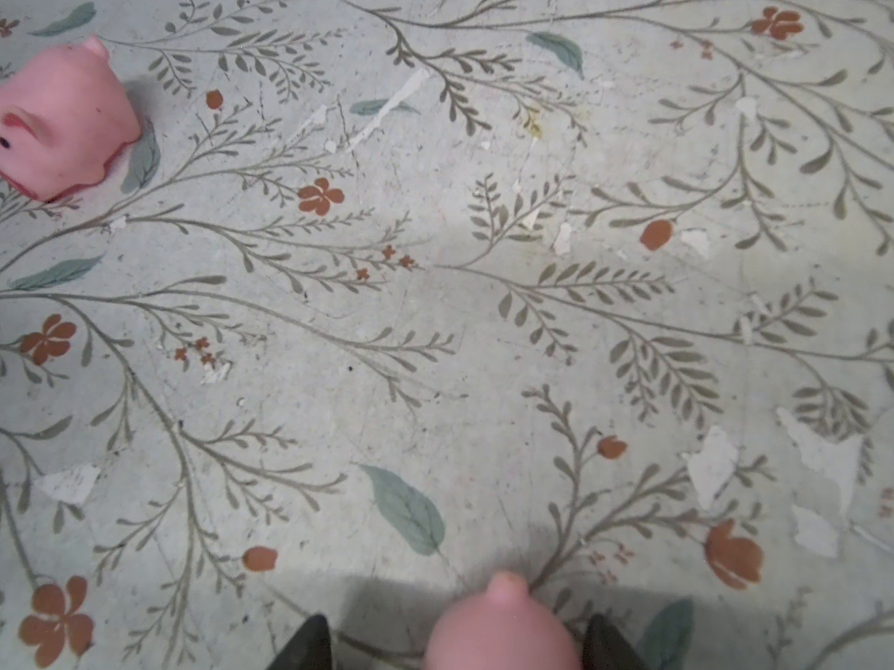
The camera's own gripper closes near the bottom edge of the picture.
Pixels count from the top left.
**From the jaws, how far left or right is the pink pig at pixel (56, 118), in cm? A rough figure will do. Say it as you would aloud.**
Twelve centimetres to the left.

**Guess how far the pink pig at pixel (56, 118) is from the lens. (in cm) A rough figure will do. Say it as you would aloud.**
Fourteen centimetres.

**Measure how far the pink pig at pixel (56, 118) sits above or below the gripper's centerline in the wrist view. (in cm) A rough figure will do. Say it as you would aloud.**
Nine centimetres up.

